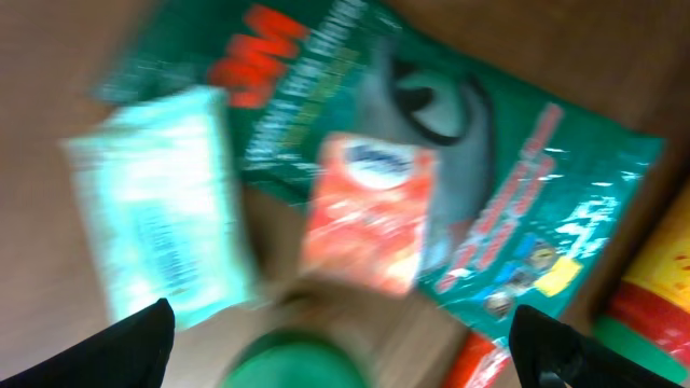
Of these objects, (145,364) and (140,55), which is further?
(140,55)

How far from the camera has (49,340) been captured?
0.683ft

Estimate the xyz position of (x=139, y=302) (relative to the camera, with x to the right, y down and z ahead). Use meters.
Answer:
(-0.109, 0.059, 0.188)

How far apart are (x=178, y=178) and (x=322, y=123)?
8.3cm

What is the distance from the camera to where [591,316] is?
0.651 feet

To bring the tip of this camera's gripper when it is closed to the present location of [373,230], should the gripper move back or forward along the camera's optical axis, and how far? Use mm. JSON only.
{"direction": "forward", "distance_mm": 93}

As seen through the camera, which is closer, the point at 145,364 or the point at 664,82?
the point at 145,364

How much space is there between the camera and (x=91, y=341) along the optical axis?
0.070 meters

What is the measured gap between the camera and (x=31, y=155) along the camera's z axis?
21.4cm

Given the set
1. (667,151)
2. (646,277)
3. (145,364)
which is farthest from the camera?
(667,151)

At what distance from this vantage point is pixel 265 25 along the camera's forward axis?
0.201 metres

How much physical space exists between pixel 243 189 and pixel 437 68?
0.133 metres

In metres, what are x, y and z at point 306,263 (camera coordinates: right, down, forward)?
(-0.021, 0.042, 0.208)

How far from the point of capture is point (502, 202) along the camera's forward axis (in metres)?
0.184

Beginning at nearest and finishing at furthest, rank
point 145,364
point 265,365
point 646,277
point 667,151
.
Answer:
point 145,364
point 265,365
point 646,277
point 667,151

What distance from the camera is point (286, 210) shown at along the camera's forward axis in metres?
0.210

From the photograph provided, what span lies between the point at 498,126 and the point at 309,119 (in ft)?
0.340

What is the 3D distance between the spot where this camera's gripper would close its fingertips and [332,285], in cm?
11.5

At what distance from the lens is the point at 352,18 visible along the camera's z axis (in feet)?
0.658

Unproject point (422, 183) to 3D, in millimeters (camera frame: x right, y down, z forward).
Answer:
(43, -5, 188)

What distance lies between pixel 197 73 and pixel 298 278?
132mm

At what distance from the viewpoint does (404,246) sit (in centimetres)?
18.6

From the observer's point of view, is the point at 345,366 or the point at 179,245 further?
the point at 179,245

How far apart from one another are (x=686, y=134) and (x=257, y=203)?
25.7 cm

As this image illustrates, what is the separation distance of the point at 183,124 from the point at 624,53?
0.257 meters

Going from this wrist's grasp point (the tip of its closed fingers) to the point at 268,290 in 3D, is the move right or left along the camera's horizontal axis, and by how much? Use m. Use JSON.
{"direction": "left", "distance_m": 0.043}

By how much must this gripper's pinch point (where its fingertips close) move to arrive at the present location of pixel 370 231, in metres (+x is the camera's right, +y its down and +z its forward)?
(0.015, -0.014, 0.093)
